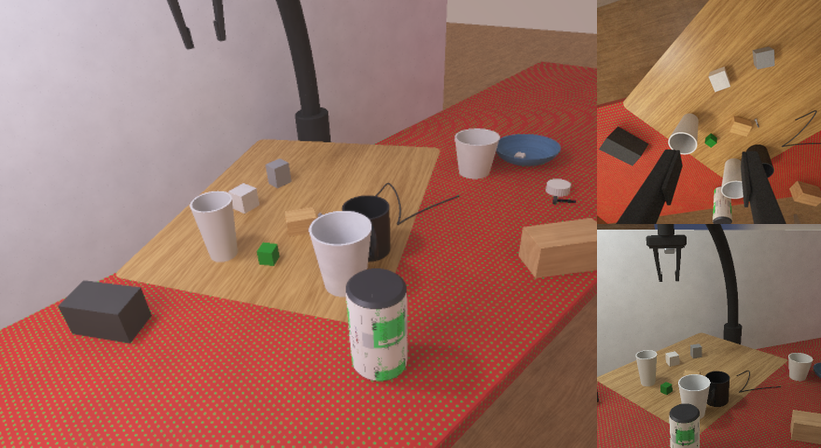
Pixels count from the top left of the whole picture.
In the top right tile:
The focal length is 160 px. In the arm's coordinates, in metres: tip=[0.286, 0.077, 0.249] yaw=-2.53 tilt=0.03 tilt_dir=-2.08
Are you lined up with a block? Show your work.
Block: at (719, 79)
Going straight down, the gripper lands at: (718, 64)
Gap right in the picture ≈ 0.003 m
Gap up in the picture ≈ -0.023 m
Picture right, in the arm's axes = (cos(yaw), sin(yaw)) = (cos(-2.53), sin(-2.53)) = (-0.819, -0.574)
Picture up, in the arm's axes = (-sin(yaw), cos(yaw)) = (0.574, -0.819)
Move = gap right × picture right + gap up × picture up = 0.003 × (-0.819, -0.574) + (-0.023) × (0.574, -0.819) = (-0.016, 0.017) m
Target = tip + move = (0.286, 0.077) + (-0.016, 0.017) = (0.270, 0.094) m
Distance to move = √((-0.016)² + 0.017²) = 0.023 m
Lined up (within 0.02 m)? 0.023 ≥ 0.02, so no
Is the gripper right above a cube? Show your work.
Cube: at (711, 140)
Going straight down, the gripper lands at: (718, 64)
Gap right in the picture ≈ -0.024 m
Gap up in the picture ≈ -0.209 m
Picture right, in the arm's axes = (cos(yaw), sin(yaw)) = (cos(-2.53), sin(-2.53)) = (-0.819, -0.574)
Picture up, in the arm's axes = (-sin(yaw), cos(yaw)) = (0.574, -0.819)
Move = gap right × picture right + gap up × picture up = -0.024 × (-0.819, -0.574) + (-0.209) × (0.574, -0.819) = (-0.100, 0.185) m
Target = tip + move = (0.286, 0.077) + (-0.100, 0.185) = (0.186, 0.262) m
Distance to move = √((-0.100)² + 0.185²) = 0.210 m
Lined up (within 0.02 m)? 0.210 ≥ 0.02, so no
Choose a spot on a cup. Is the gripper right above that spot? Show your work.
Cup: at (684, 139)
Going straight down, the gripper lands at: (718, 64)
Gap right in the picture ≈ -0.091 m
Gap up in the picture ≈ -0.180 m
Picture right, in the arm's axes = (cos(yaw), sin(yaw)) = (cos(-2.53), sin(-2.53)) = (-0.819, -0.574)
Picture up, in the arm's axes = (-sin(yaw), cos(yaw)) = (0.574, -0.819)
Move = gap right × picture right + gap up × picture up = -0.091 × (-0.819, -0.574) + (-0.180) × (0.574, -0.819) = (-0.029, 0.200) m
Target = tip + move = (0.286, 0.077) + (-0.029, 0.200) = (0.257, 0.277) m
Distance to move = √((-0.029)² + 0.200²) = 0.202 m
Lined up (within 0.02 m)? 0.202 ≥ 0.02, so no
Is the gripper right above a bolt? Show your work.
Bolt: at (755, 120)
Going straight down, the gripper lands at: (718, 64)
Gap right in the picture ≈ 0.105 m
Gap up in the picture ≈ -0.152 m
Picture right, in the arm's axes = (cos(yaw), sin(yaw)) = (cos(-2.53), sin(-2.53)) = (-0.819, -0.574)
Picture up, in the arm's axes = (-sin(yaw), cos(yaw)) = (0.574, -0.819)
Move = gap right × picture right + gap up × picture up = 0.105 × (-0.819, -0.574) + (-0.152) × (0.574, -0.819) = (-0.173, 0.064) m
Target = tip + move = (0.286, 0.077) + (-0.173, 0.064) = (0.113, 0.141) m
Distance to move = √((-0.173)² + 0.064²) = 0.184 m
Lined up (within 0.02 m)? 0.184 ≥ 0.02, so no
